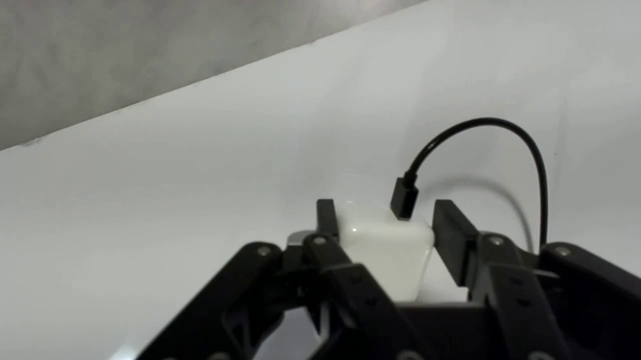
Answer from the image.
<question>Please tell me the depth of the white plug @ (387, 262) as seen from the camera. (Unit: centimetres) Digits only.</question>
<answer>16.6</answer>
<question>Depth of pixel (122, 153) from the viewer? (Unit: centimetres) Digits only.</question>
<answer>25.9</answer>
<question>For this image, determine the depth of pixel (148, 340). (Unit: centimetres) Digits only.</question>
<answer>27.0</answer>
<question>Ranking pixel (442, 24) and pixel (496, 276) by distance from the camera, which comes out farther?</question>
<answer>pixel (442, 24)</answer>
<question>Could you estimate how much farther pixel (615, 30) is from the camera than pixel (479, 338)? (Unit: centimetres) Digits only.</question>
<answer>15.1</answer>
